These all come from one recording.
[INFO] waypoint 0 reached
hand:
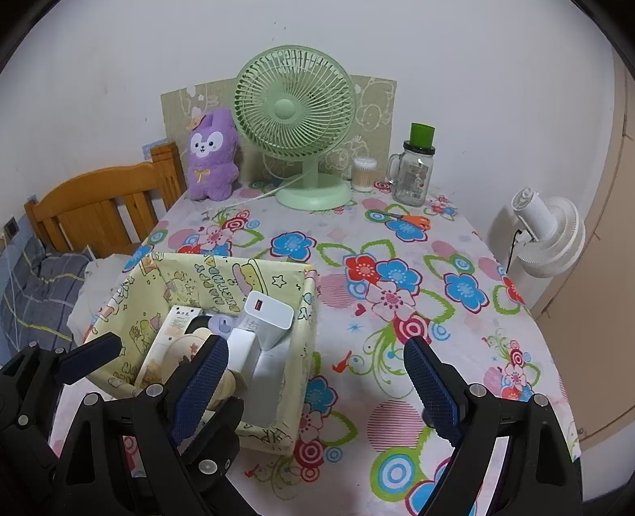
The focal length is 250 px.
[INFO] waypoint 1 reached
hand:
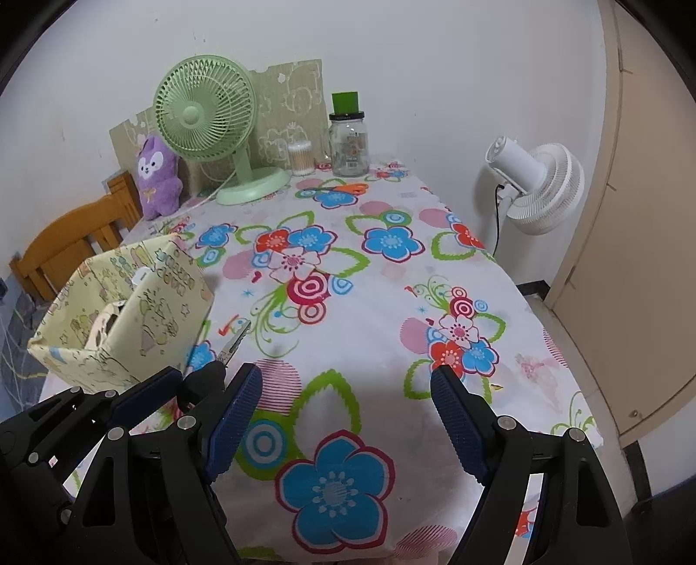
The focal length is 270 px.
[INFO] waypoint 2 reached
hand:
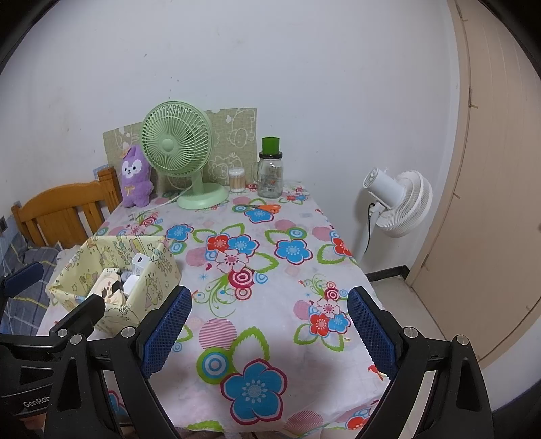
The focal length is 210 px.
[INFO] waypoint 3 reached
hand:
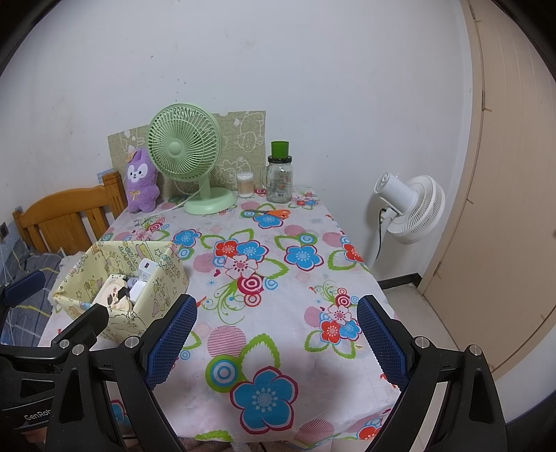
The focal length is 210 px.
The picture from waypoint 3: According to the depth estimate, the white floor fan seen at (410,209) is 67.1 centimeters from the camera.
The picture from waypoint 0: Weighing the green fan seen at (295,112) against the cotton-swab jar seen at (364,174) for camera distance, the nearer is the green fan.
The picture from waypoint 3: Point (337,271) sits 40.7 centimeters from the camera.
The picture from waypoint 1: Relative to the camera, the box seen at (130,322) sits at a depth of 15.6 centimeters.
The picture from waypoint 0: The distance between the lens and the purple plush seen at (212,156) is 49.4 centimeters.
